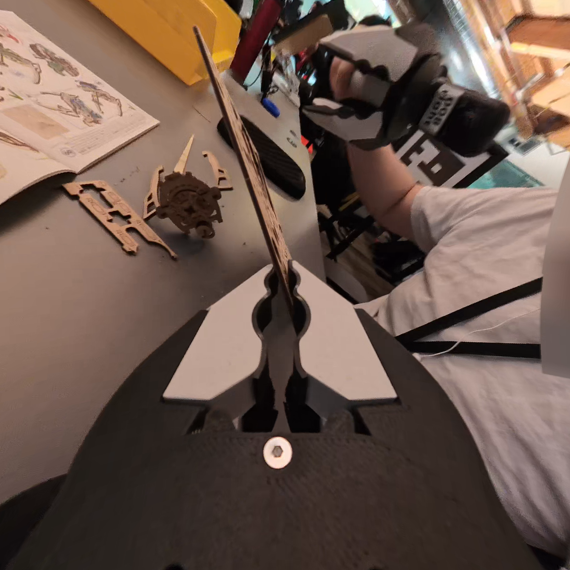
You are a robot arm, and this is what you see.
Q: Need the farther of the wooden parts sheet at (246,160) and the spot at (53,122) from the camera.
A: The spot at (53,122)
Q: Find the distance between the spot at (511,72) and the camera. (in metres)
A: Approx. 4.552 m
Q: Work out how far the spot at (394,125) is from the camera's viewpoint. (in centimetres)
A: Approx. 25.6 cm
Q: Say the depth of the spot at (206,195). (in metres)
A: Approx. 0.197 m
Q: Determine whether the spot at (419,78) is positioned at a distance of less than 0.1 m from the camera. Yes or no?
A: No
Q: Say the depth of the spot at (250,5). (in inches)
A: Approx. 55.1 in
